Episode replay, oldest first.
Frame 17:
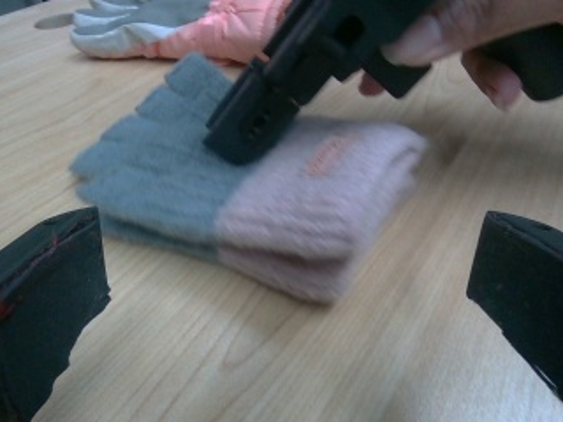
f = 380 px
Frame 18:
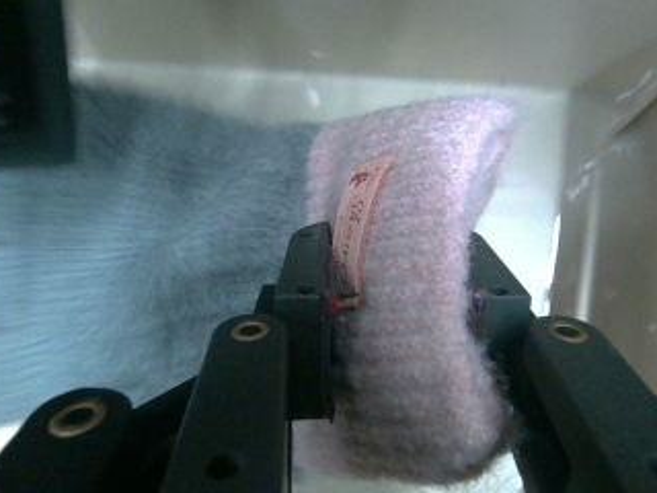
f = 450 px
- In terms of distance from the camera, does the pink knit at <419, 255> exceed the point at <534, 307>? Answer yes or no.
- No
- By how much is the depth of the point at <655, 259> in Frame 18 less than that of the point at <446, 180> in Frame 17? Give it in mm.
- 59 millimetres
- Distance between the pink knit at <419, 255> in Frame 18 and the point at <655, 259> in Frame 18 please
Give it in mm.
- 96 millimetres
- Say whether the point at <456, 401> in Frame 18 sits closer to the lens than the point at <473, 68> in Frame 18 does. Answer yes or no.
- Yes
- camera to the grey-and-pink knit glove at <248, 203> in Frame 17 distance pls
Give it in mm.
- 143 millimetres
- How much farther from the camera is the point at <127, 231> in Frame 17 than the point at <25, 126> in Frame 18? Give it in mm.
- 91 millimetres
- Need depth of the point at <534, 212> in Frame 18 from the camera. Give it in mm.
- 143 millimetres
